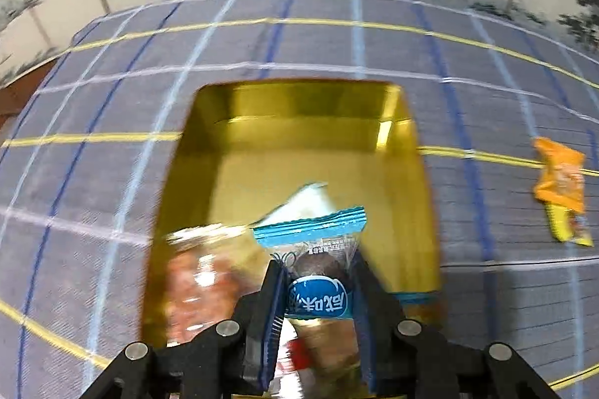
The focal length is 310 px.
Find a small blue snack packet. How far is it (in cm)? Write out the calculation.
Pixel: (316, 250)
Edges: (308, 219), (328, 318)
Size in the image = sqrt((328 - 308)^2 + (318 - 219)^2) = 101 px
Physical size: about 3.9 cm
Depth = focal length * physical size / size in the image = 310 * 3.9 / 101 = 12.0 cm
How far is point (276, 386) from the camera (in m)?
0.141
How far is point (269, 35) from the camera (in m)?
0.359
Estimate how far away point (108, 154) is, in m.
0.265
